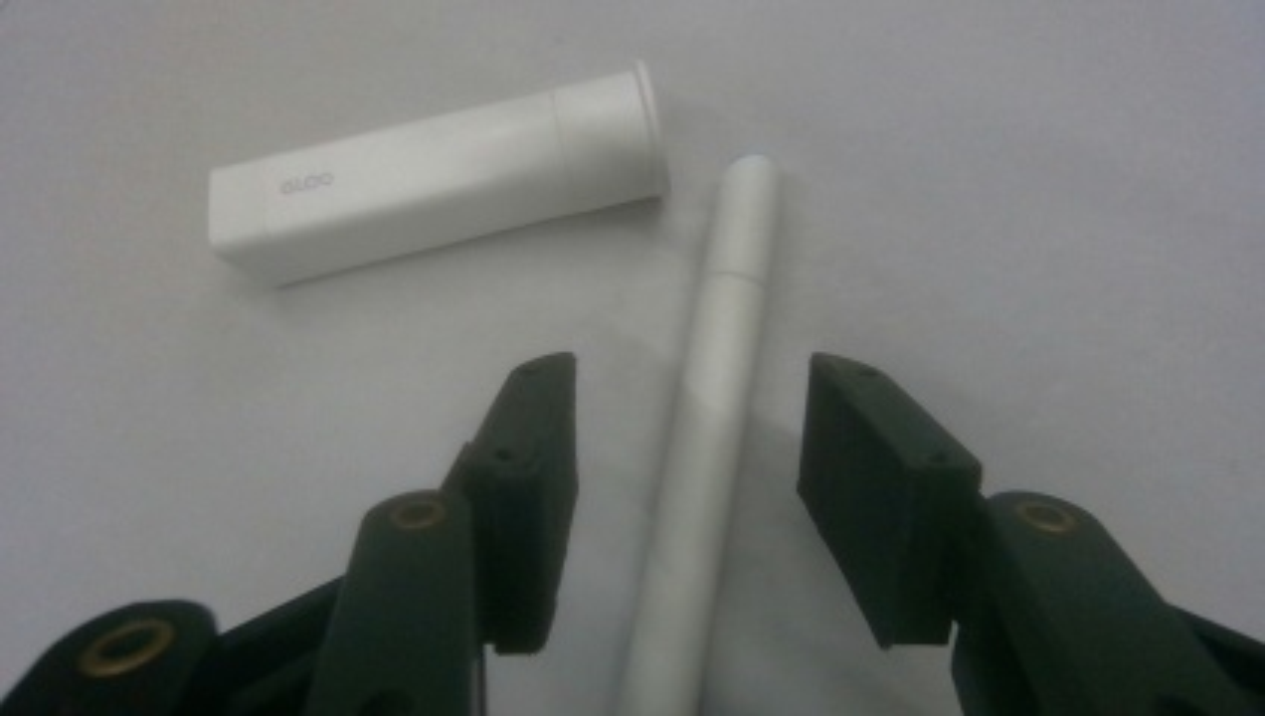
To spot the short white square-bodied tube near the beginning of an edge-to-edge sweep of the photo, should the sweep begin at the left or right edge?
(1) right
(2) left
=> 2
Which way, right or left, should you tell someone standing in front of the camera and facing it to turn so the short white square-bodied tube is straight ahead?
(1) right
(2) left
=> 1
